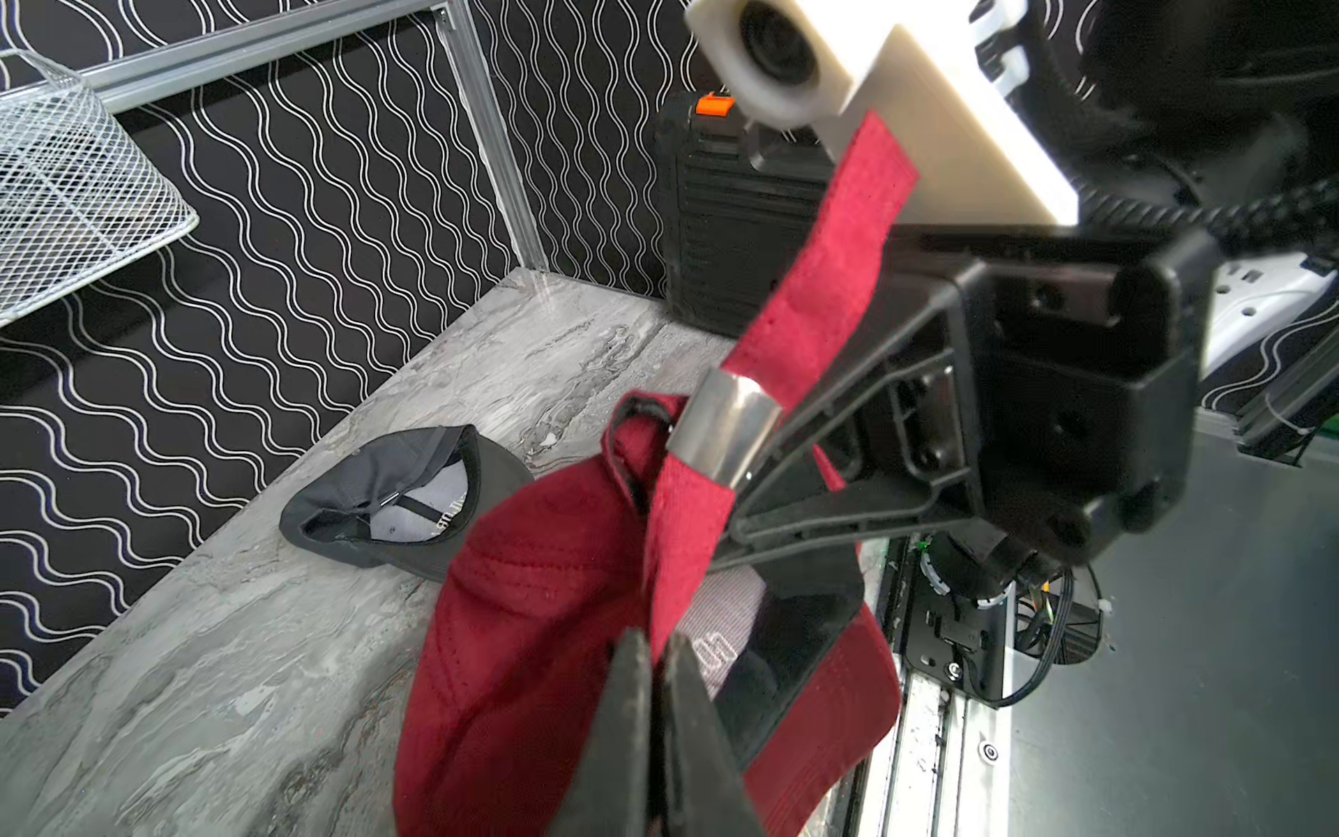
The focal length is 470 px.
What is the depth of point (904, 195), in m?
0.10
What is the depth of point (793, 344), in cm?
9.4
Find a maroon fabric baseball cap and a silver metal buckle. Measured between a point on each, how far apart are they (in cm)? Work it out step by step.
Maroon fabric baseball cap: at (535, 615), depth: about 12.8 cm
Silver metal buckle: at (725, 427), depth: about 9.5 cm
Gap across the image: about 6.9 cm
Depth gap = 12.8 - 9.5 = 3.3 cm
Distance = sqrt(gap across the image^2 + depth gap^2) = sqrt(6.9^2 + 3.3^2) = 7.6 cm
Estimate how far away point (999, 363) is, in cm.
10.9
